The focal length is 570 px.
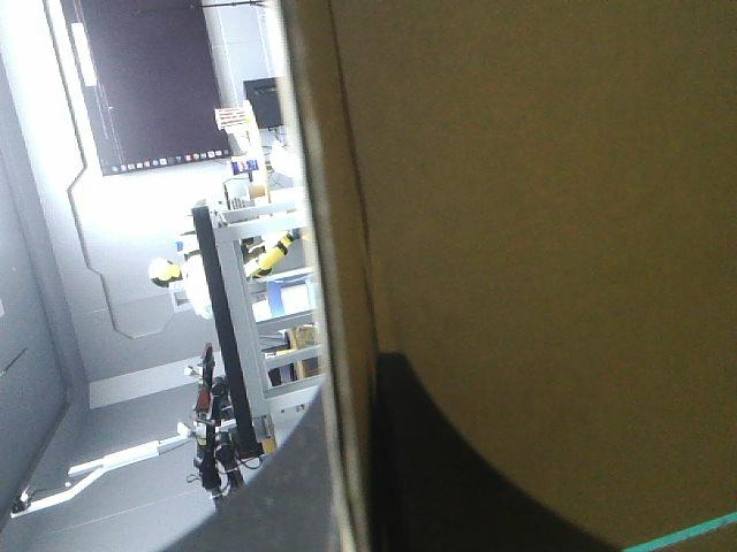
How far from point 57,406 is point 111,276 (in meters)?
1.189

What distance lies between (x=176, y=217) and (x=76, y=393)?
1.834m

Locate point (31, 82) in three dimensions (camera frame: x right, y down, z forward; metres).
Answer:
(-2.711, -1.354, 4.695)

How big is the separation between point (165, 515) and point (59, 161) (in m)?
3.026

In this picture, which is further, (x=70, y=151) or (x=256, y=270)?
(x=70, y=151)

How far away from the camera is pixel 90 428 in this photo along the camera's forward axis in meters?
4.981

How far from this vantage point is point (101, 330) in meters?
5.213

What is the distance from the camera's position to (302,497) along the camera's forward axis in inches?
2.72

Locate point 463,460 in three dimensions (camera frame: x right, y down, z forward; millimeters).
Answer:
(13, 29, 77)

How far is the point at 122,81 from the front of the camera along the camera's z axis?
4.793 m

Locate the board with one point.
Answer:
(541, 171)

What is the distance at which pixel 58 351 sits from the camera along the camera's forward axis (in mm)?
5046

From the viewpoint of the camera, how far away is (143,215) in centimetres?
508.8

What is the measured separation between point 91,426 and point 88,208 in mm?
1903

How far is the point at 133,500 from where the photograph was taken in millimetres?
3834

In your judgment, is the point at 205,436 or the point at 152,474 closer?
the point at 205,436

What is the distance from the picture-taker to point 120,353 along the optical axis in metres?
5.298

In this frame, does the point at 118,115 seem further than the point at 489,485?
Yes
